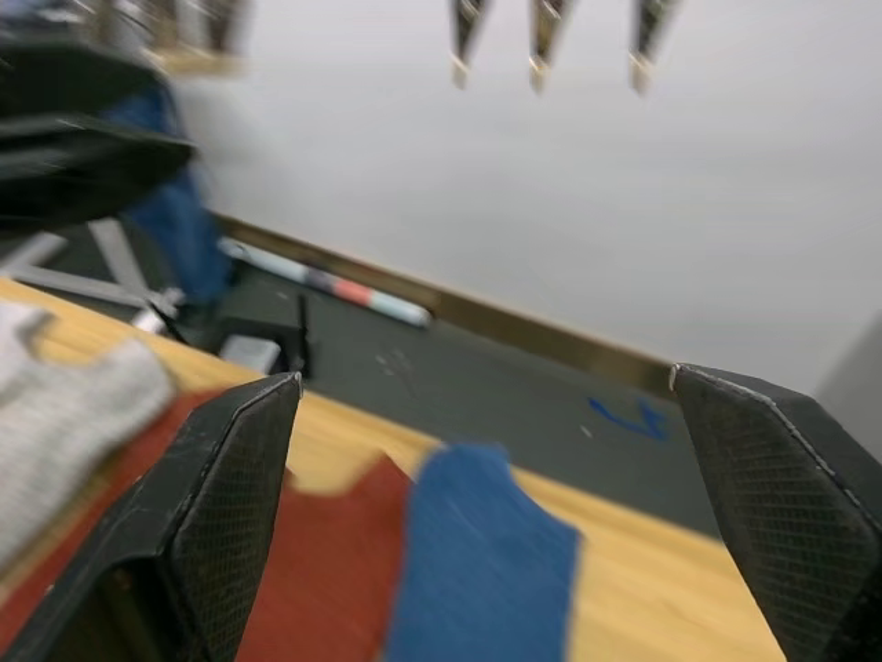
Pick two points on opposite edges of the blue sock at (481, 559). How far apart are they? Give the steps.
Real size ≈ 8.6 cm
Endpoints: (405, 549), (574, 572)
Size in pixels = √((574 - 405)² + (572 - 549)²) = 171 px
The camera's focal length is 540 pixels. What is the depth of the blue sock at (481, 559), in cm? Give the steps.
Distance = focal length · real size / size in pixels = 540 · 8.6 / 171 = 27.2 cm
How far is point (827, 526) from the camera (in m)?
0.063
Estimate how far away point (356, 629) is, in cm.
24.9
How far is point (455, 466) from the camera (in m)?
0.311
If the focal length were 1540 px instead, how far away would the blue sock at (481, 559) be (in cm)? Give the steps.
Distance = focal length · real size / size in pixels = 1540 · 8.6 / 171 = 77.5 cm
